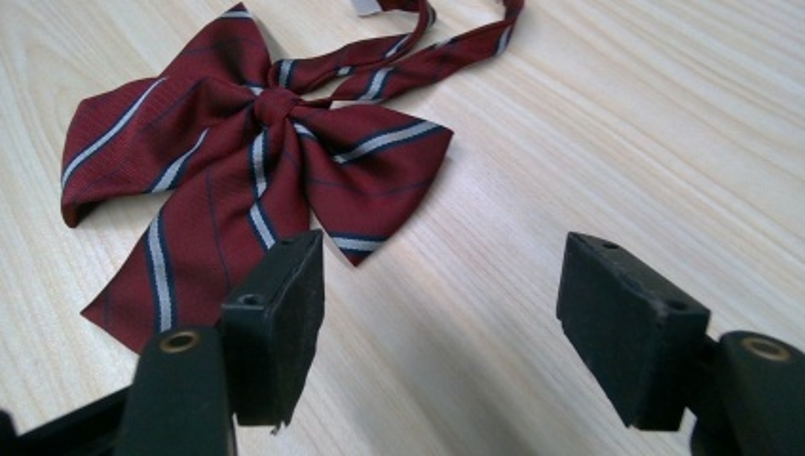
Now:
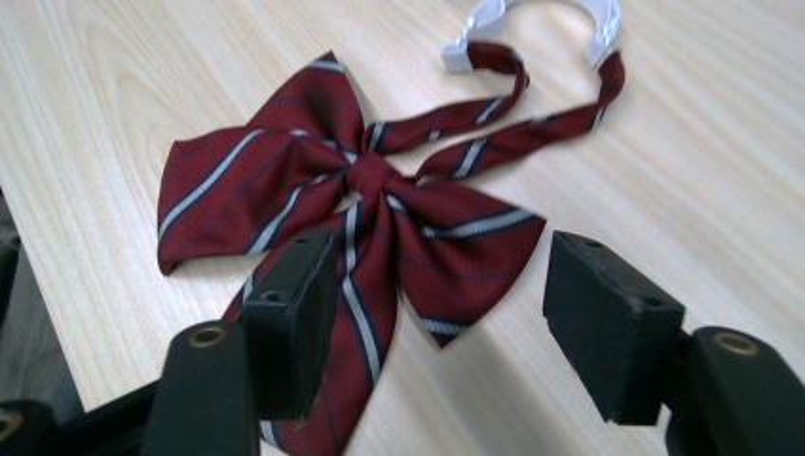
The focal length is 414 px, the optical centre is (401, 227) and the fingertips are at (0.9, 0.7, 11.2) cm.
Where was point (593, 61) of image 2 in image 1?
out of view
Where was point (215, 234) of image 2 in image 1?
[118, 175]
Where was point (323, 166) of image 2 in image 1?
[230, 102]
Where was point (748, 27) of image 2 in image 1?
out of view
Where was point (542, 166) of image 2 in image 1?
[452, 91]
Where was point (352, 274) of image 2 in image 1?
[260, 201]
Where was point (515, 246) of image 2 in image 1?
[422, 157]
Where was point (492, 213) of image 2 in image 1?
[398, 128]
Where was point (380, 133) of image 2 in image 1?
[289, 71]
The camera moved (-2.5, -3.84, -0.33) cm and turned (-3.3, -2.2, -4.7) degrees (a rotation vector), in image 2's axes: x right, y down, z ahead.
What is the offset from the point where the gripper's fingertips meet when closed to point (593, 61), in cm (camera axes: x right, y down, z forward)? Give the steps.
In image 1: out of view, so can't triangulate
Depth ~ 18.2 cm
Right of the camera = (x - centre x) * depth / focal length = (593 - 401) * 18.2 / 414 = 8.4 cm
Down from the camera = (y - centre y) * depth / focal length = (61 - 227) * 18.2 / 414 = -7.3 cm
From the fingertips = (right, down, depth) - fingertips = (8.4, -7.3, 18.2) - (0.9, 0.7, 11.2) = (7.5, -8.0, 7.0) cm
Would closing now pinch that exact spot? no
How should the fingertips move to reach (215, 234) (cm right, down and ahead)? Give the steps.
In image 1: (118, 175)
Lens distortion: small
With the camera's turn undone = (118, 175) rotated by (3.3, 2.2, 4.7) degrees = (144, 130)
Disparity in y = 130 - 234 = -104 px
Pixels from centre = 130 - 227 = -97 px
Depth = (focal length * move down - pixels from centre * move ahead) / disparity = (414 * (-3.84) - (-97) * (-0.33)) / (-104) = (-1589.76 - 32.01) / (-104) = -1621.77 / (-104) = 15.6 cm
Right of the camera = (x - centre x) * depth / focal length = (215 - 401) * 15.6 / 414 = -7.0 cm
Down from the camera = (y - centre y) * depth / focal length = (234 - 227) * 15.6 / 414 = 0.3 cm
From the fingertips = (right, down, depth) - fingertips = (-7.0, 0.3, 15.6) - (0.9, 0.7, 11.2) = (-7.9, -0.4, 4.4) cm
Would closing now pinch that exact spot? no
